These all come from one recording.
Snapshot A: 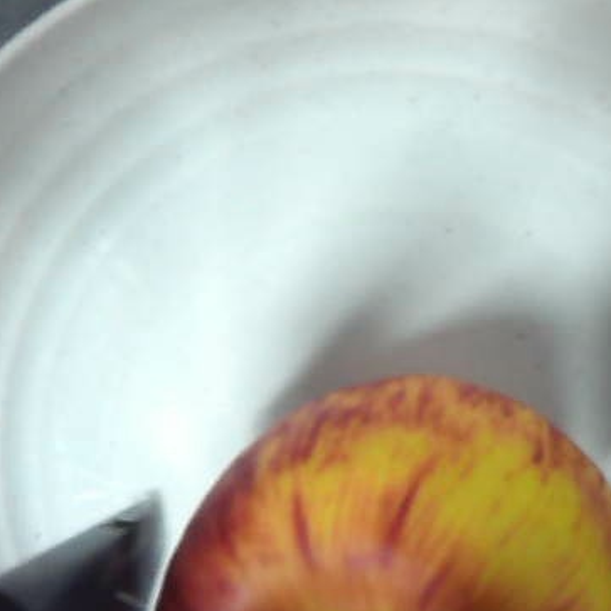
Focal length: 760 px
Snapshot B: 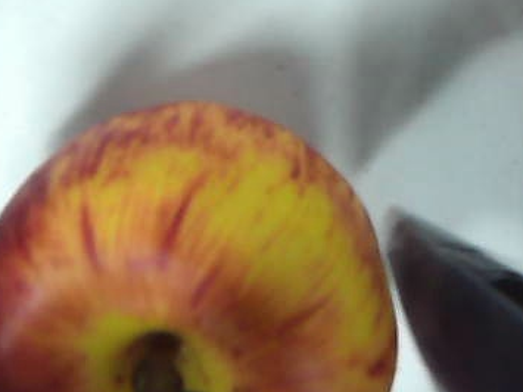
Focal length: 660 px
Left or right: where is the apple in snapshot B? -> left
